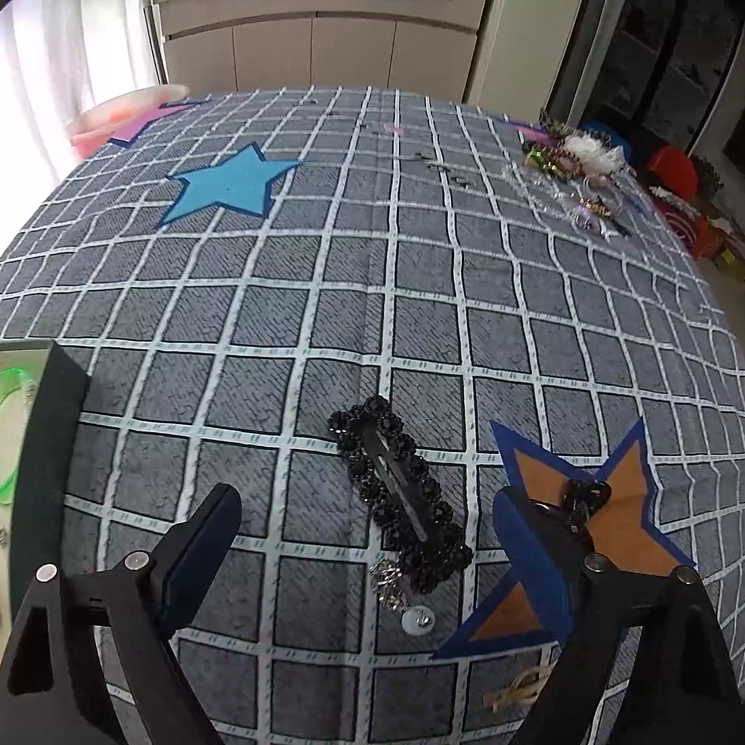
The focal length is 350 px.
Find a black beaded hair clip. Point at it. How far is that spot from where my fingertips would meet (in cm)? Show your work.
Where the fingertips would meet: pixel (364, 484), depth ≈ 13.1 cm
Black beaded hair clip: pixel (391, 477), depth ≈ 13.5 cm
Ahead = object depth - fingertip depth = 13.5 - 13.1 = 0.4 cm
Right of the fingertips ≈ 1.0 cm
Down from the fingertips ≈ -0.2 cm
Total distance = sqrt(ahead^2 + right^2 + down^2) = sqrt(0.4^2 + 1.0^2 + (-0.2)^2) = 1.1 cm
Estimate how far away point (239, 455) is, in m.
0.139
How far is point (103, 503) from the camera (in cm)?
12.1
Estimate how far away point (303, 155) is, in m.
0.249
